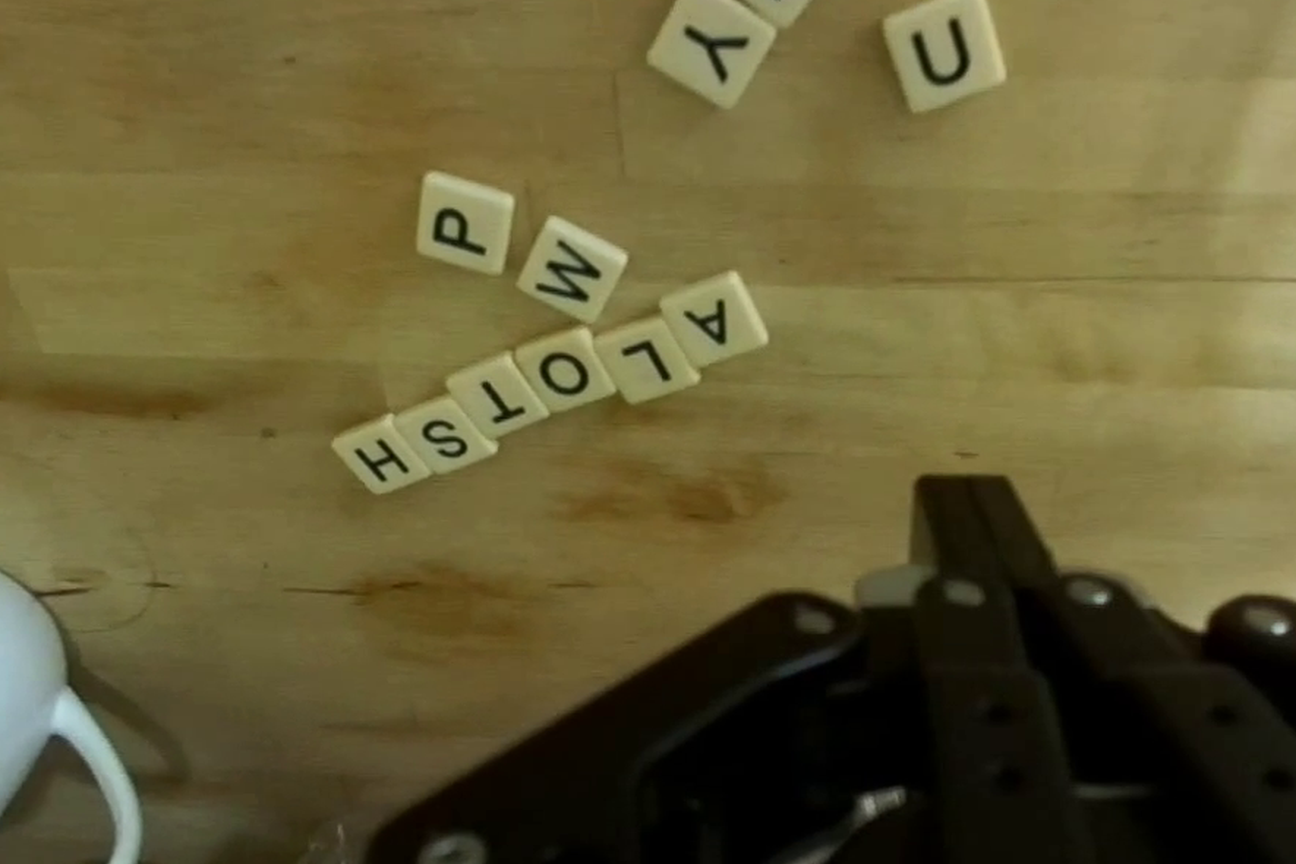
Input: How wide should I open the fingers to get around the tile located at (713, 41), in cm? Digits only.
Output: 2
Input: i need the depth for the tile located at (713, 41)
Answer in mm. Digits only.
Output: 201
